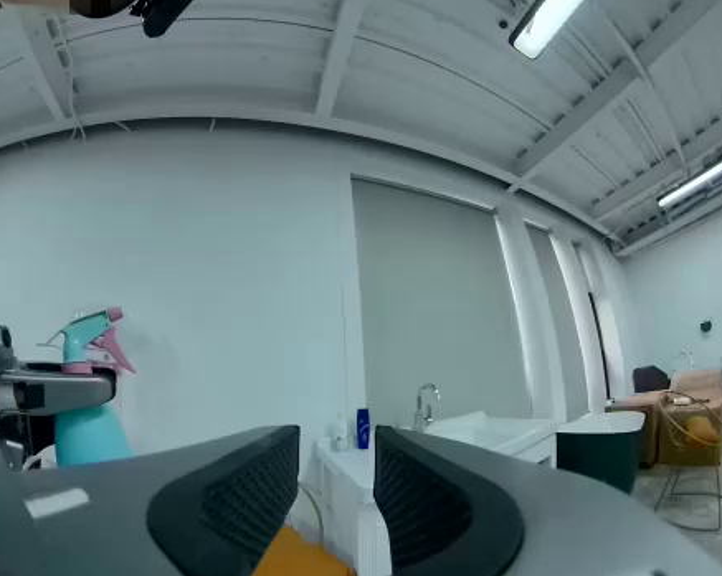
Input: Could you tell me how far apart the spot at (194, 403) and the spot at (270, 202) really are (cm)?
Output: 110.5 centimetres
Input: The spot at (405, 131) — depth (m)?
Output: 1.731 metres
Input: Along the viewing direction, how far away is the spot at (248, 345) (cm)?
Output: 101.6 centimetres
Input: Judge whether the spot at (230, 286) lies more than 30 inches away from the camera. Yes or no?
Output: Yes
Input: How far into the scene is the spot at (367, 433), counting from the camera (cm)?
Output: 96.9 centimetres
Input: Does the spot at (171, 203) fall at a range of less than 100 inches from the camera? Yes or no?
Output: Yes
